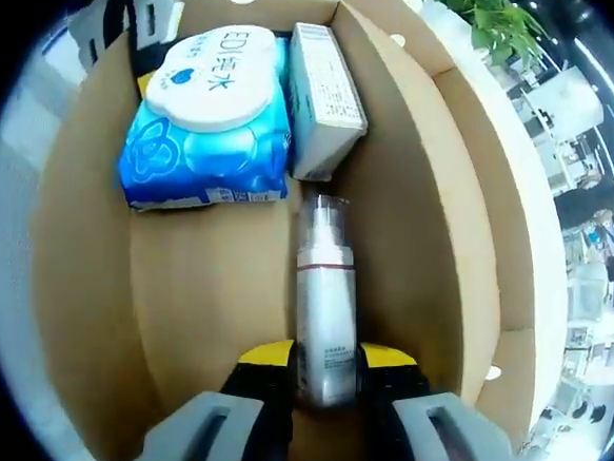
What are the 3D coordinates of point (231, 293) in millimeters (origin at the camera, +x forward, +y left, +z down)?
(123, 45, 37)

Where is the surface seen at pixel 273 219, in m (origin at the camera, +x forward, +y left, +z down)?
(0.139, 0.021, -0.007)

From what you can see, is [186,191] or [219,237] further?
[219,237]

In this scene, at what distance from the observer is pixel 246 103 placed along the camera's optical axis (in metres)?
0.09

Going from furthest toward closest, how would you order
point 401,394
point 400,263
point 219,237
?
1. point 219,237
2. point 400,263
3. point 401,394

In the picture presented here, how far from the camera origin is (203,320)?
0.12 meters

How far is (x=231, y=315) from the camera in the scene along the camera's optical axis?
0.392ft

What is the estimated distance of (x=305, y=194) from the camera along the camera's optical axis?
0.15 metres

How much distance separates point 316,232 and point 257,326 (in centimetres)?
6.6

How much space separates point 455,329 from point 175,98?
0.15 metres

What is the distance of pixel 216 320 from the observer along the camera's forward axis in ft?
0.38

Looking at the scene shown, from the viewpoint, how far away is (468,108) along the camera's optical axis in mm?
159

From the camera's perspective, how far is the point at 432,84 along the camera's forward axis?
6.23 inches

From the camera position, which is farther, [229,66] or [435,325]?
[229,66]

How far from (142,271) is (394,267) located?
0.475ft

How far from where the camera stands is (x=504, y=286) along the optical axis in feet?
0.45

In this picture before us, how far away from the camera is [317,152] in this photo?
0.381 ft

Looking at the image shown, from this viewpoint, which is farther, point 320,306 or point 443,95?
point 443,95

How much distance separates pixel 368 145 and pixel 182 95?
0.318ft

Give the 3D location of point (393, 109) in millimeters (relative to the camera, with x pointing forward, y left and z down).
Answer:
(82, -37, -54)

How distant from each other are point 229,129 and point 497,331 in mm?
241

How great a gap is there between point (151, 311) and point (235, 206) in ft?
0.29

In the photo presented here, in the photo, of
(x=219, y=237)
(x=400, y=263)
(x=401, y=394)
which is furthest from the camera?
(x=219, y=237)
